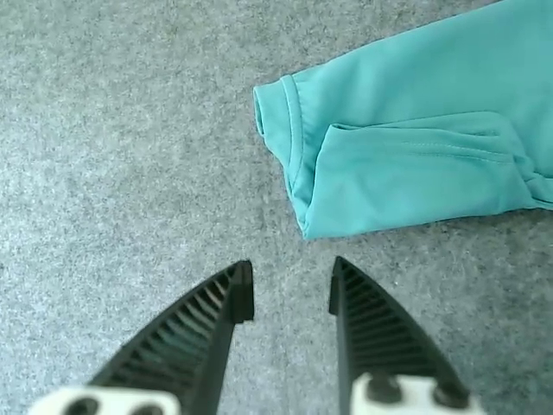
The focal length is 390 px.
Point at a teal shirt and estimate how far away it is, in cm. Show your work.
Position in the image: (416, 148)
Opposite edges: (400, 34), (424, 222)
Span in the image = sqrt((424 - 400)^2 + (222 - 34)^2) = 190 px
Actual span ≈ 12.3 cm
Distance = focal length * actual span / span in the image = 390 * 12.3 / 190 = 25.2 cm
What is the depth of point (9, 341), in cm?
33.4
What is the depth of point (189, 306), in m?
0.107
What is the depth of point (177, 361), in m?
0.087
